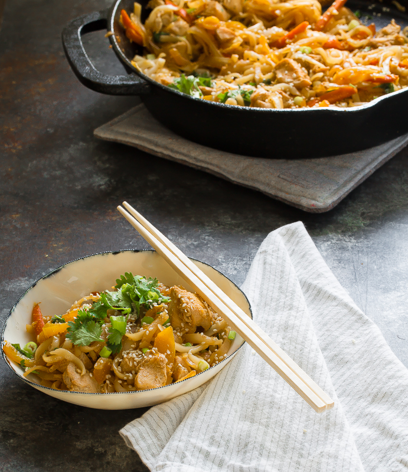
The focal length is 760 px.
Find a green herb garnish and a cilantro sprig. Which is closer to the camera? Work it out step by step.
Green herb garnish: pixel (191, 84), depth ≈ 76.6 cm
Cilantro sprig: pixel (118, 302), depth ≈ 53.6 cm
Compare the depths: 53.6 < 76.6
Closer: cilantro sprig
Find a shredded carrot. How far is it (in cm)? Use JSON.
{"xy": [131, 28], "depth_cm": 86.2}
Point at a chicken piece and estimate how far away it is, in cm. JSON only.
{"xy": [188, 311], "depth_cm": 53.0}
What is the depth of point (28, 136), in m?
0.88
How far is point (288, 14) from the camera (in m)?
0.89
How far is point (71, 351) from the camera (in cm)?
51.8
